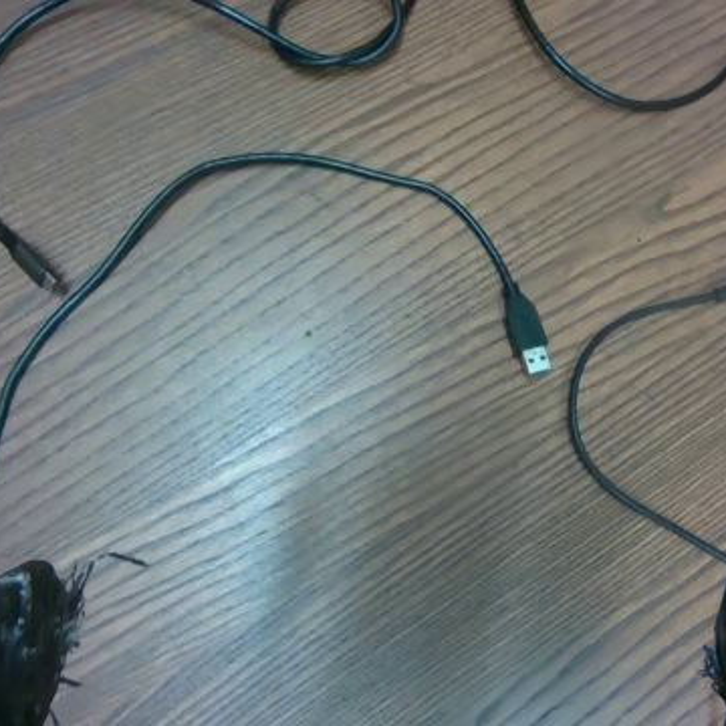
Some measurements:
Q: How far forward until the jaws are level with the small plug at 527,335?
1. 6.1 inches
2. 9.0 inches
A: 2
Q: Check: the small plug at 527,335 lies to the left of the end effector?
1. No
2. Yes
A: 1
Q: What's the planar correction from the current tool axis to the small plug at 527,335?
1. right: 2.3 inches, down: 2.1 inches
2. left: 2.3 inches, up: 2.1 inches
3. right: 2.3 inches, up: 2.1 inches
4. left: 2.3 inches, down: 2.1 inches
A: 1
